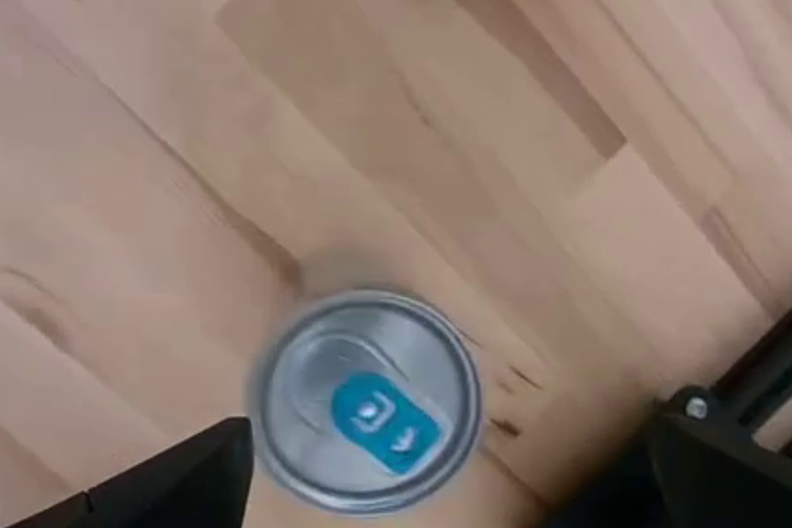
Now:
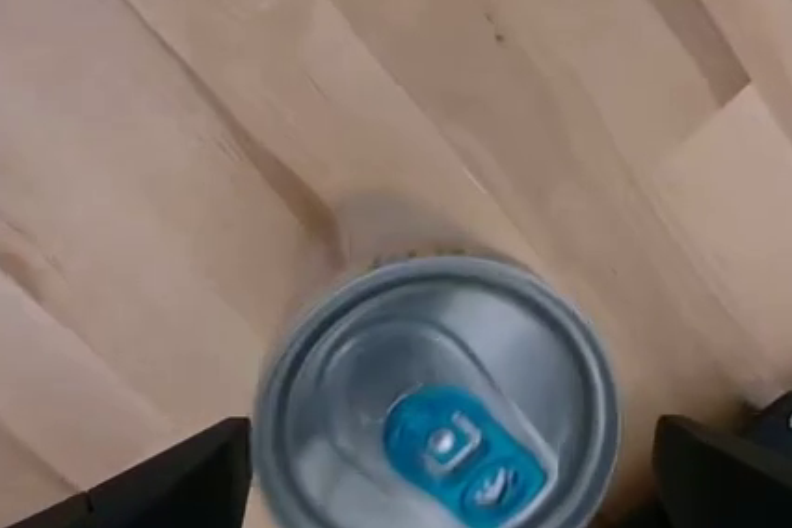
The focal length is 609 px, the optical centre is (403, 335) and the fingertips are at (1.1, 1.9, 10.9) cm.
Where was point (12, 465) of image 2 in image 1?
[30, 481]
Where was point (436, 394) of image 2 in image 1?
[362, 380]
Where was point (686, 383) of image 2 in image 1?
[604, 385]
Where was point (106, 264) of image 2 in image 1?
[115, 313]
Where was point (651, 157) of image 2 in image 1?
[555, 204]
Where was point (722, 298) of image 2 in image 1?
[625, 314]
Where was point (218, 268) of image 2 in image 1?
[208, 312]
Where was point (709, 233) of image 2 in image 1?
[608, 261]
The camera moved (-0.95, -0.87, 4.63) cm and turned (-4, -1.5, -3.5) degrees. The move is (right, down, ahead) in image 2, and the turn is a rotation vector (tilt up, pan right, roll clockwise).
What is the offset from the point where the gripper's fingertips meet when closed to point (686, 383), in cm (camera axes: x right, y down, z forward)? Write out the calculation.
Match in image 1: (604, 385)
Lens distortion: small
With the camera's turn undone = (604, 385) rotated by (4, 1.5, 3.5) degrees = (619, 355)
Disparity in x = 619 - 686 = -67 px
Pixels from centre = 619 - 403 = 216 px
Depth = (focal length · move right - pixels from centre · move ahead) / disparity = (609 · (-0.95) - 216 · 4.63) / (-67) = (-578.55 - 1000.08) / (-67) = -1578.63 / (-67) = 23.6 cm
Right of the camera = (x - centre x) · depth / focal length = (686 - 403) · 23.6 / 609 = 11.0 cm
Down from the camera = (y - centre y) · depth / focal length = (383 - 335) · 23.6 / 609 = 1.9 cm
Offset = (right, down, depth) - fingertips = (11.0, 1.9, 23.6) - (1.1, 1.9, 10.9) = (9.9, 0.0, 12.7) cm
Is that point where the fingertips would close? no
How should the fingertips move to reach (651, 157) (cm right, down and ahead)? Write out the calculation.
Match in image 1: (555, 204)
Lens distortion: small
With the camera's turn undone = (555, 204) rotated by (4, 1.5, 3.5) degrees = (584, 168)
Disparity in x = 584 - 651 = -67 px
Pixels from centre = 584 - 403 = 181 px
Depth = (focal length · move right - pixels from centre · move ahead) / disparity = (609 · (-0.95) - 181 · 4.63) / (-67) = (-578.55 - 838.03) / (-67) = -1416.58 / (-67) = 21.1 cm
Right of the camera = (x - centre x) · depth / focal length = (651 - 403) · 21.1 / 609 = 8.6 cm
Down from the camera = (y - centre y) · depth / focal length = (157 - 335) · 21.1 / 609 = -6.2 cm
Offset = (right, down, depth) - fingertips = (8.6, -6.2, 21.1) - (1.1, 1.9, 10.9) = (7.5, -8.1, 10.2) cm
Is that point where the fingertips would close? no
